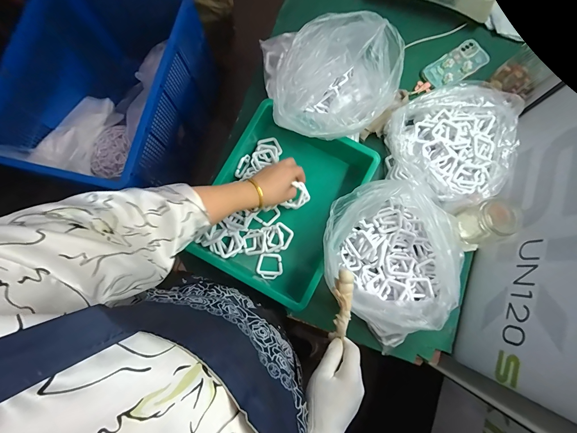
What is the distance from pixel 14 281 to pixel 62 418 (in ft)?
0.307

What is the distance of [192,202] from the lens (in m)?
0.398

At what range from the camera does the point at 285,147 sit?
0.699 meters

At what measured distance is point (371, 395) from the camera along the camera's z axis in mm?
1221

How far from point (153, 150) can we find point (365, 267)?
943 mm

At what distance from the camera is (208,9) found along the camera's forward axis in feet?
4.006

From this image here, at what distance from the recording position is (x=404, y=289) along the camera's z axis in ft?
1.774

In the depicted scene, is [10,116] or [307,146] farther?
[10,116]

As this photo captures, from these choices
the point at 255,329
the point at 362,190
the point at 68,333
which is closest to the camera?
the point at 68,333

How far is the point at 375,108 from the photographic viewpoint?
0.542 m

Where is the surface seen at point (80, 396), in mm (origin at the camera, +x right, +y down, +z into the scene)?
(-117, 102, 162)

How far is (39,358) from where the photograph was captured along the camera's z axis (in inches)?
6.21

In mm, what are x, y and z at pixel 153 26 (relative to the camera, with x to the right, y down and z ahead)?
(-601, -847, 1281)

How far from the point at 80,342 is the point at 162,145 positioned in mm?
1110

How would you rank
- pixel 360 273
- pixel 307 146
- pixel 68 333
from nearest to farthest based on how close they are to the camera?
pixel 68 333
pixel 360 273
pixel 307 146

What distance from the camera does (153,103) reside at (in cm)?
100.5

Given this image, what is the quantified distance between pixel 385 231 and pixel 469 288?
23.5cm

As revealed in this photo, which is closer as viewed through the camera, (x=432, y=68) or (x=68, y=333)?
(x=68, y=333)

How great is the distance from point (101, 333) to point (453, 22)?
0.926 m

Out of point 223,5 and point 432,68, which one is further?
point 223,5

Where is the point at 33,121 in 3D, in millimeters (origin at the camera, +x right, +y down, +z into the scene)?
(-1037, -386, 1167)

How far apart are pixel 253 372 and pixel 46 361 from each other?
16.9 centimetres

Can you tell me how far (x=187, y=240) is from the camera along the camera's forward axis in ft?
1.347
